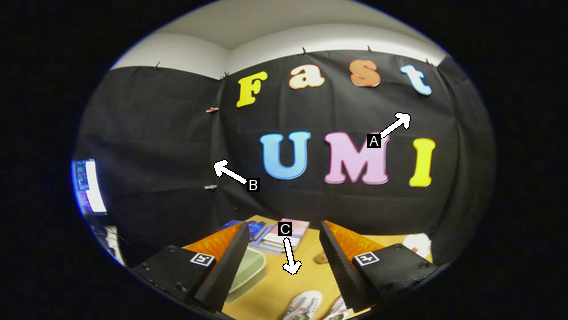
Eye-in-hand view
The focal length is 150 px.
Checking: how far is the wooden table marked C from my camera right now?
17.4 inches
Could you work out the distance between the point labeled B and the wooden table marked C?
41.7 inches
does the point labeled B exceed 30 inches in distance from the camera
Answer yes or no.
yes
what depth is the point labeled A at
22.5 inches
